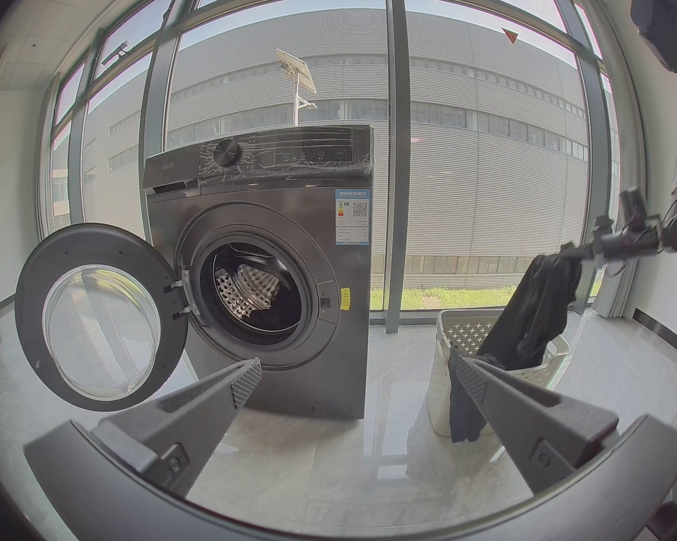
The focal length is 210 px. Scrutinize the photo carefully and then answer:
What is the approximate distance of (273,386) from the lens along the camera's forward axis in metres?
0.58

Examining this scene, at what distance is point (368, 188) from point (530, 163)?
1186 millimetres

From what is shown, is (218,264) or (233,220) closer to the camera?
(233,220)

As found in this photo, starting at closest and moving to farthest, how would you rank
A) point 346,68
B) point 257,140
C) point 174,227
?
point 257,140, point 174,227, point 346,68

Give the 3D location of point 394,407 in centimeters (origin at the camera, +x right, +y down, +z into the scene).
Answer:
(19.2, 49.3, 65.6)

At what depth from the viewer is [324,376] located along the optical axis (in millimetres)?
541

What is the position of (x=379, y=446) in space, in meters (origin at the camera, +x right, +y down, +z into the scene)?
(0.114, 0.542, 0.522)

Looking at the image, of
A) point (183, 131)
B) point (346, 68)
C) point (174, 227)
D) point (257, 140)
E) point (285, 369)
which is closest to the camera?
point (257, 140)

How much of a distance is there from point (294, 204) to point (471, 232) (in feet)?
3.22

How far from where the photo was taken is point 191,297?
507 mm

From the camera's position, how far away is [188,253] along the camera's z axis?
1.526 ft

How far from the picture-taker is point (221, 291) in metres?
0.56

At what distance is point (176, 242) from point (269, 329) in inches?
13.79

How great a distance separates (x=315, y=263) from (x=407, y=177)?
0.63 metres

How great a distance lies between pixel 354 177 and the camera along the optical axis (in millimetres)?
363

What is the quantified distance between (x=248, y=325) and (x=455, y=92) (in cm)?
135.0

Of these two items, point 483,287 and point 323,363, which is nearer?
point 323,363

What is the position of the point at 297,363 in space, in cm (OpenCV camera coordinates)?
(-11.2, 25.3, 54.1)

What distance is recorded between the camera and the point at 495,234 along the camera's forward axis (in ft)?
3.14

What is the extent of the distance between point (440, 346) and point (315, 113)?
44.30 inches

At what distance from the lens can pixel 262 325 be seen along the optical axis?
0.60 m

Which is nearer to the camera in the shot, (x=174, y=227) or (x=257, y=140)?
(x=257, y=140)

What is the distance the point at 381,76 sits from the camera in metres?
0.77
